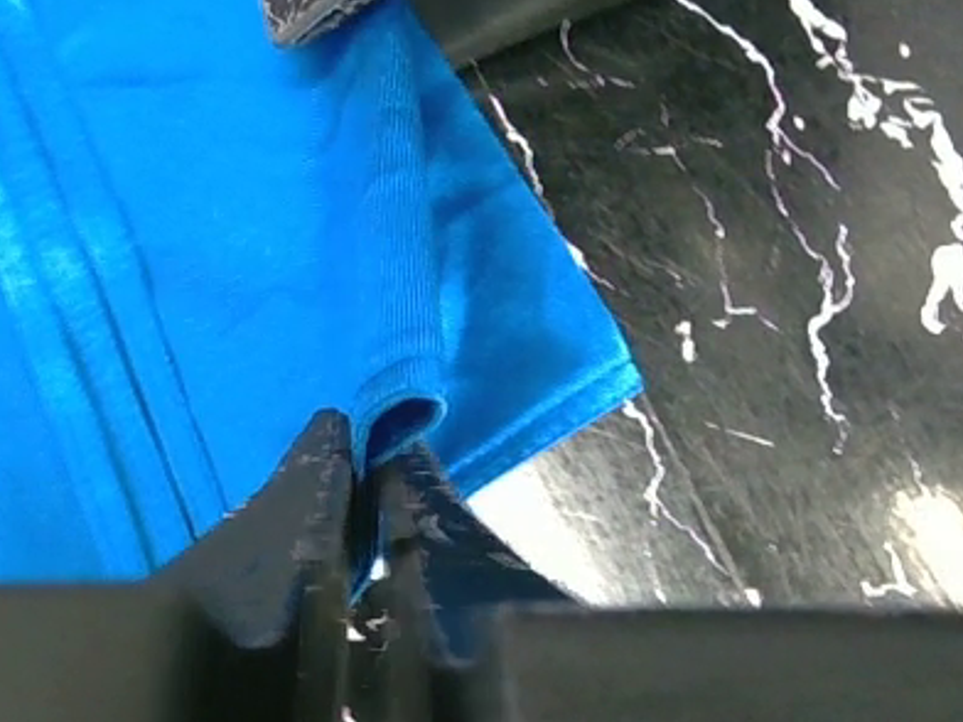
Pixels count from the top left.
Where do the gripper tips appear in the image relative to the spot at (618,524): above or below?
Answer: above
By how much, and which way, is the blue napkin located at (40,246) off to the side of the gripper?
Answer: 6.9cm to the left
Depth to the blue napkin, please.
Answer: about 19.7cm
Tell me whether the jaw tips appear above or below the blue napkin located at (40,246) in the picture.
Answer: below
